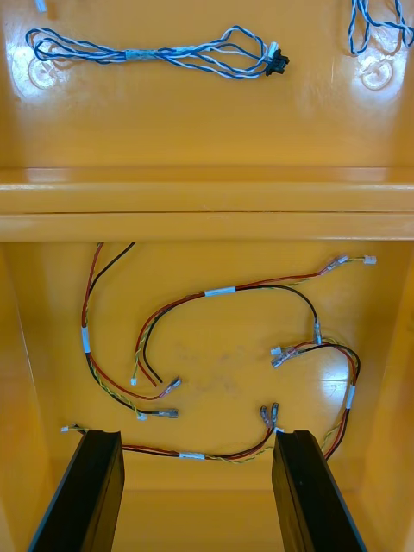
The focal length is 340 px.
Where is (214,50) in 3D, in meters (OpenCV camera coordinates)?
(0.009, -0.139, 0.208)

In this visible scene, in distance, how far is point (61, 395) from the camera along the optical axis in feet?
0.977

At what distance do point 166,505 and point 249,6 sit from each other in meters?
0.408

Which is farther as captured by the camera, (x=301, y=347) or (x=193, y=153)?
(x=301, y=347)

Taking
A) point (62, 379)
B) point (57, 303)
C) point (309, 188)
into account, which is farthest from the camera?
point (62, 379)

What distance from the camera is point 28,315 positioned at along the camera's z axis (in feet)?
0.887

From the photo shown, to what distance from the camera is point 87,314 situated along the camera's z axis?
0.270 m

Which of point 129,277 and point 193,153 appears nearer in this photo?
point 193,153

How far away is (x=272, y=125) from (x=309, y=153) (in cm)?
3.1

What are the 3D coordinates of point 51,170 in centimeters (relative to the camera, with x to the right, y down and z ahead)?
(-9.9, -7.1, 22.6)

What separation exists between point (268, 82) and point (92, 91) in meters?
0.112

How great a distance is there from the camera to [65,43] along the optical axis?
0.676ft

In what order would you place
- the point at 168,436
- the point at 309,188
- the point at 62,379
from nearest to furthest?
1. the point at 309,188
2. the point at 62,379
3. the point at 168,436

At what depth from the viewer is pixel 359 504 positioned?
1.097ft

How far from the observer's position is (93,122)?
0.222m

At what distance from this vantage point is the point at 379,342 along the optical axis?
28.0 cm

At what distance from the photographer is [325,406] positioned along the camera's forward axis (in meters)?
0.302

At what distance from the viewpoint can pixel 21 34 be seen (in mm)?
205

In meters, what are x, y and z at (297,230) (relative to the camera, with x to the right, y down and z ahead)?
(0.052, -0.024, 0.183)

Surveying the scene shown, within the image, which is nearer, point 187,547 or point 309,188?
point 309,188

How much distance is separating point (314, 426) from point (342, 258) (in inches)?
6.38

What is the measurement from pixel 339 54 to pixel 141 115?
130 millimetres

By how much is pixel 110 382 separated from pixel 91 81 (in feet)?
0.753
